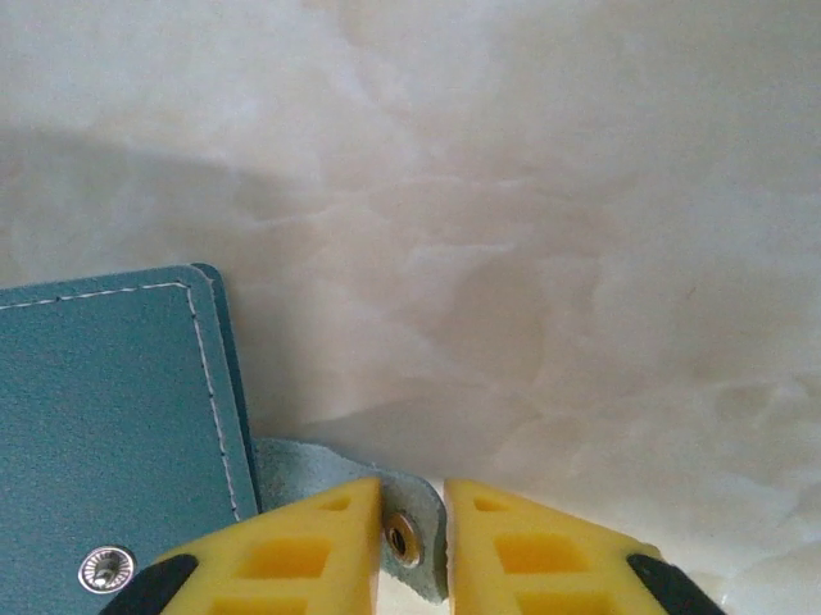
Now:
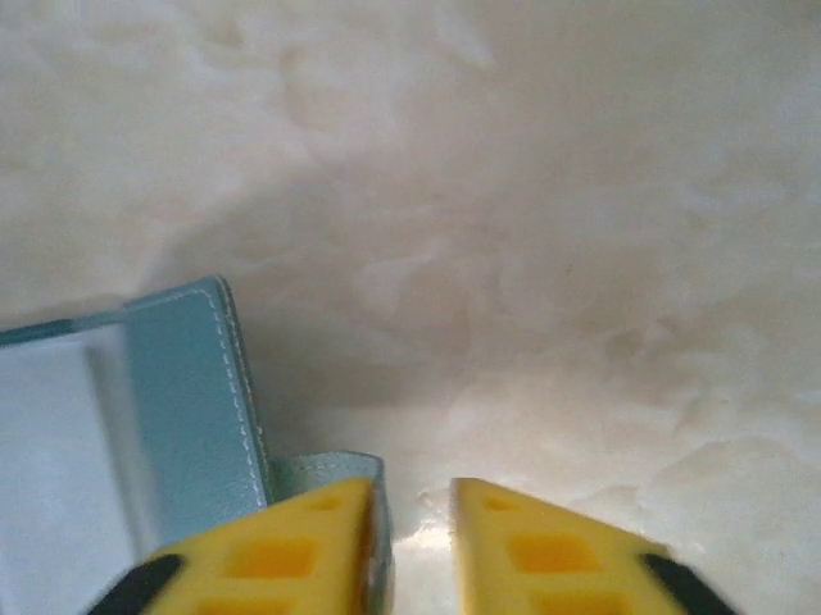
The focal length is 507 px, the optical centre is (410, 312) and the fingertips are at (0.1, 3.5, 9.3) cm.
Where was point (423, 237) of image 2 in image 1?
[501, 221]
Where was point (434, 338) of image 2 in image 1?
[493, 355]
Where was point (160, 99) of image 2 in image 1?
out of view
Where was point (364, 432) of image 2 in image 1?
[383, 458]
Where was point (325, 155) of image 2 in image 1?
[382, 87]
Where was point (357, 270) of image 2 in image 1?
[404, 252]
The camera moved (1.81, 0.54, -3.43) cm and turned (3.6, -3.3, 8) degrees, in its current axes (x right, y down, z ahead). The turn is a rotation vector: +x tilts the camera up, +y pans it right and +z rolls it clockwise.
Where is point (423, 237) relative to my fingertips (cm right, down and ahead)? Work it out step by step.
In image 1: (501, 221)
Lens distortion: small
Corrected for the turn = (501, 221) rotated by (-3.6, 3.3, -8) degrees = (519, 239)
Shift in x = 519 - 423 = 96 px
Pixels from centre = 519 - 410 = 109 px
Depth = (focal length * move right - pixels from centre * move ahead) / shift = (507 * 1.81 - 109 * (-3.43)) / 96 = (917.67 - (-373.87)) / 96 = 1291.54 / 96 = 13.5 cm
Right of the camera = (x - centre x) * depth / focal length = (423 - 410) * 13.5 / 507 = 0.3 cm
Down from the camera = (y - centre y) * depth / focal length = (237 - 312) * 13.5 / 507 = -2.0 cm
From the fingertips = (right, down, depth) - fingertips = (0.3, -2.0, 13.5) - (0.1, 3.5, 9.3) = (0.2, -5.5, 4.2) cm
Between the fingers? no
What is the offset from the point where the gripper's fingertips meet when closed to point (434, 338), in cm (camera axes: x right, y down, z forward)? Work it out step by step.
In image 1: (493, 355)
Lens distortion: small
Corrected for the turn = (493, 355) rotated by (-3.6, 3.3, -8) degrees = (531, 374)
Shift in x = 531 - 434 = 97 px
Pixels from centre = 531 - 410 = 121 px
Depth = (focal length * move right - pixels from centre * move ahead) / shift = (507 * 1.81 - 121 * (-3.43)) / 97 = (917.67 - (-415.03)) / 97 = 1332.7 / 97 = 13.7 cm
Right of the camera = (x - centre x) * depth / focal length = (434 - 410) * 13.7 / 507 = 0.6 cm
Down from the camera = (y - centre y) * depth / focal length = (338 - 312) * 13.7 / 507 = 0.7 cm
From the fingertips = (right, down, depth) - fingertips = (0.6, 0.7, 13.7) - (0.1, 3.5, 9.3) = (0.5, -2.8, 4.4) cm
Between the fingers? no
